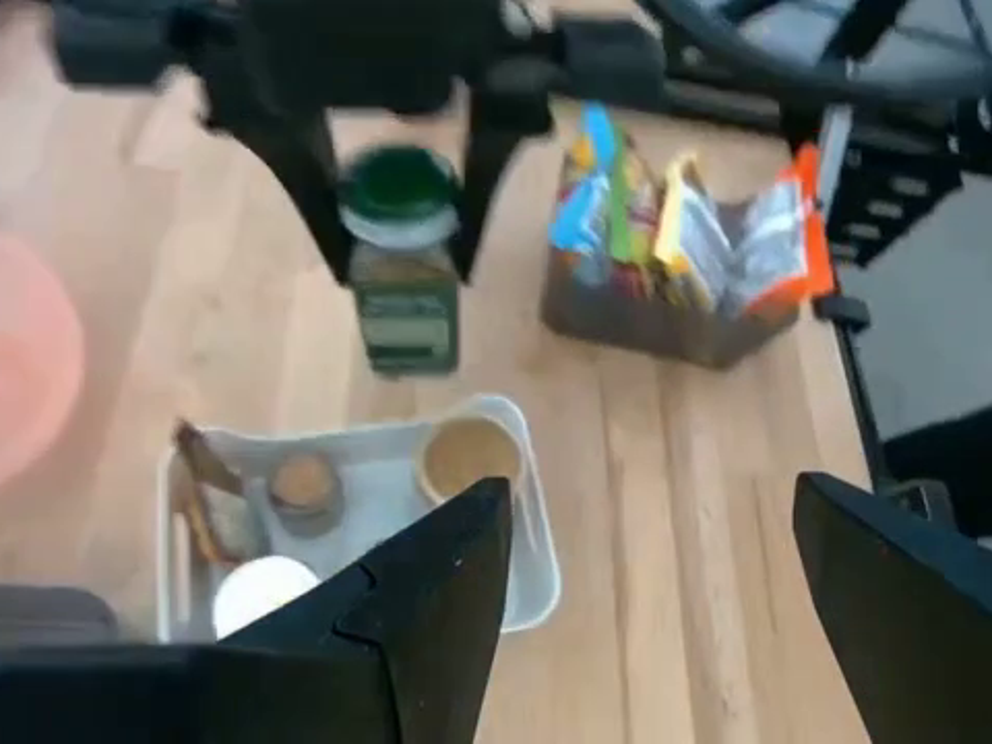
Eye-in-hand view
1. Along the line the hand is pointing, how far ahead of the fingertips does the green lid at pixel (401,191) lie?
15.4 centimetres.
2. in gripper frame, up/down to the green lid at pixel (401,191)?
3.7 centimetres up.
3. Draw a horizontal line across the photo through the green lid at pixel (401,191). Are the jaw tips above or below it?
Below.
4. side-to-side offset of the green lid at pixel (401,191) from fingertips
7.8 centimetres to the left.
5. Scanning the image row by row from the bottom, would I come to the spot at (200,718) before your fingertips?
Yes.
